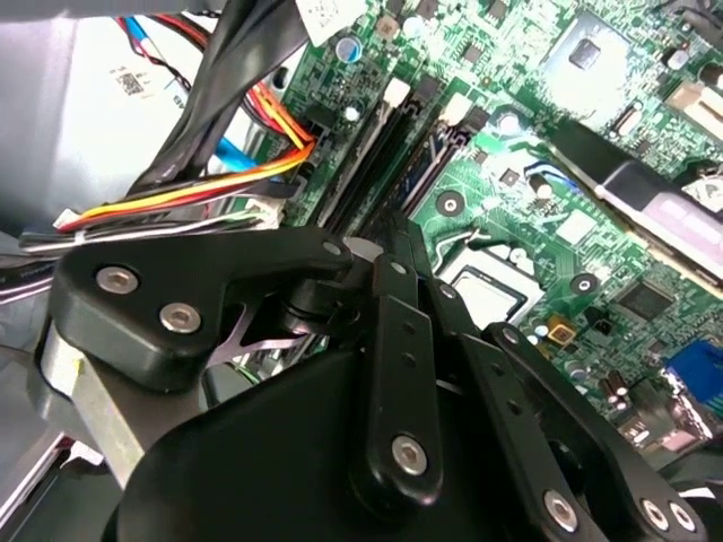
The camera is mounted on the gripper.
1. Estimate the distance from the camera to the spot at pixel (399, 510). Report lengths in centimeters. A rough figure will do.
6 cm
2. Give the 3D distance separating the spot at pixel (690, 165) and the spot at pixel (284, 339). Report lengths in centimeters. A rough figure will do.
17 cm
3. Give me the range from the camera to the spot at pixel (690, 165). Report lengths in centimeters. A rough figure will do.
17 cm
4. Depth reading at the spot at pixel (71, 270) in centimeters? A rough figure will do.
7 cm
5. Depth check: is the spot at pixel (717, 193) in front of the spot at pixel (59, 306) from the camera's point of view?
no
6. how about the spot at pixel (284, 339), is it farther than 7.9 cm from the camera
yes
